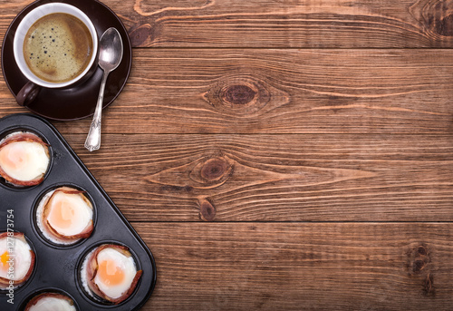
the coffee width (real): 7.4 centimetres
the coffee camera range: 57.9 centimetres
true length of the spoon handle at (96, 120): 8.7 centimetres
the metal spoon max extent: 13.3 centimetres
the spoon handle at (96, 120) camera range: 58.5 centimetres
